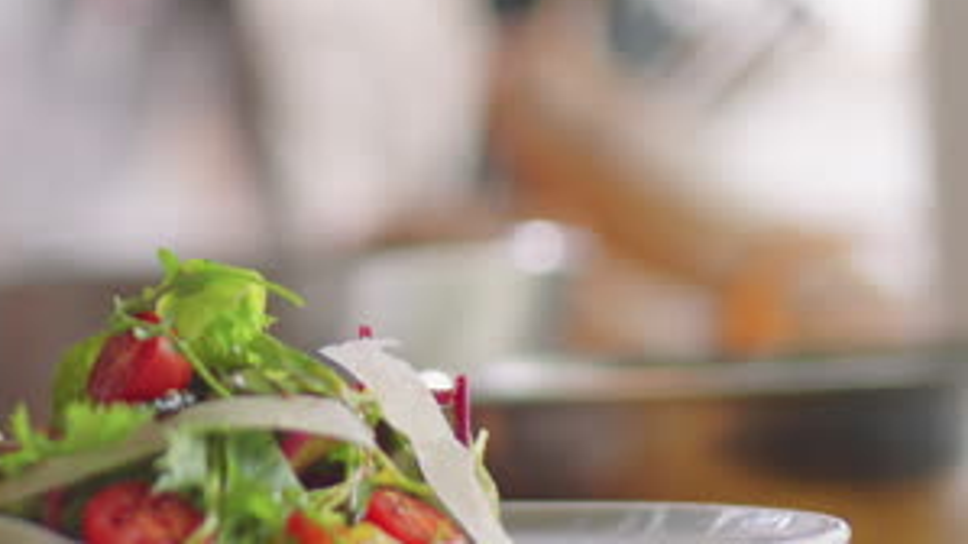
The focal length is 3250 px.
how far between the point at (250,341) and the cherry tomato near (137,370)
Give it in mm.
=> 35
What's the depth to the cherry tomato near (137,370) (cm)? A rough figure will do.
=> 80
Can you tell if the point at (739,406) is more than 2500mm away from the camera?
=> No
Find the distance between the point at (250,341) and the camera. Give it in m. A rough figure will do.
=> 0.81
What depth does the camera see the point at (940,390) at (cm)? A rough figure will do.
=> 108
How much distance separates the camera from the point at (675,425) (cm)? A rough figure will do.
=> 109
